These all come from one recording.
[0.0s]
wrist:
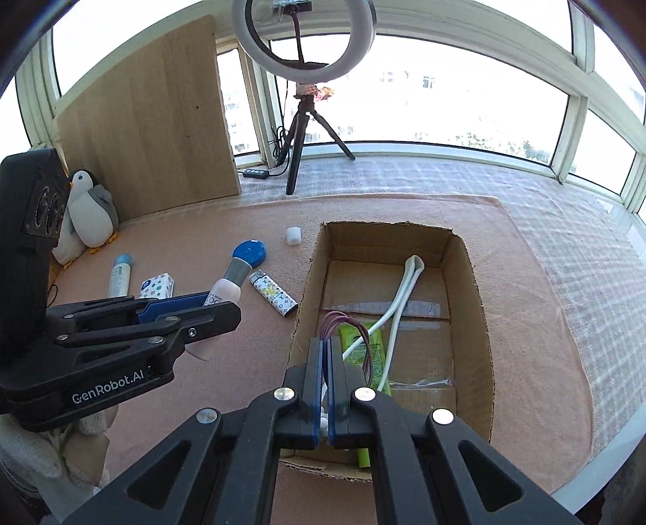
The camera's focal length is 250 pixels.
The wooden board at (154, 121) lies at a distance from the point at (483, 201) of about twenty-eight inches.
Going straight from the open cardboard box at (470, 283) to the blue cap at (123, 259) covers twenty-two inches.
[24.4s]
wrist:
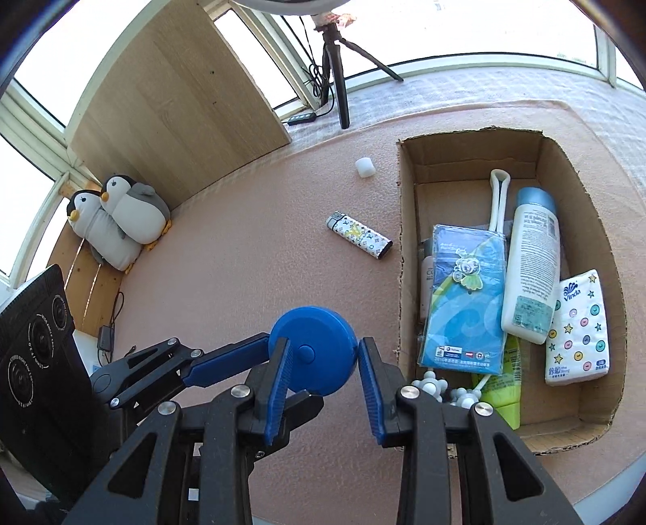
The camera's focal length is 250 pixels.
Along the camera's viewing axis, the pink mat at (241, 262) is thirteen inches out.
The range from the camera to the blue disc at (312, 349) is five inches.
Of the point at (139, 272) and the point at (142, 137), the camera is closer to the point at (142, 137).
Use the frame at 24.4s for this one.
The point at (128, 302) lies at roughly twenty inches from the camera.
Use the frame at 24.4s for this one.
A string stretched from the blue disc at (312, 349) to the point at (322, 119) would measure eighteen inches.
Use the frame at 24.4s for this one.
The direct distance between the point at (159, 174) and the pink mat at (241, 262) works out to sixteen inches.
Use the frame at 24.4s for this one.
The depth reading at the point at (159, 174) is nineteen inches.
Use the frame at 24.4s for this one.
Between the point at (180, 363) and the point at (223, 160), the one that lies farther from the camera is the point at (223, 160).
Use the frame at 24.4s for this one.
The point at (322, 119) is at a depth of sixteen inches.
